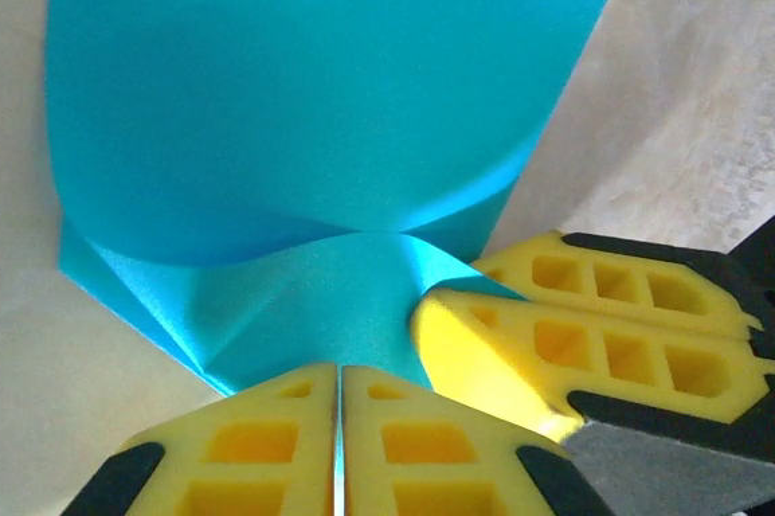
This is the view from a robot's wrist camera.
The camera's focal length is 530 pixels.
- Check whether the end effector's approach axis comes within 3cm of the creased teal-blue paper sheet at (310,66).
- No.
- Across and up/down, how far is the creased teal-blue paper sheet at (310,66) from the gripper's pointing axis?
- Left 5mm, then up 55mm.
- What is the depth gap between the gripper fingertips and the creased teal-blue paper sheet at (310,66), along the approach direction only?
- About 11mm.
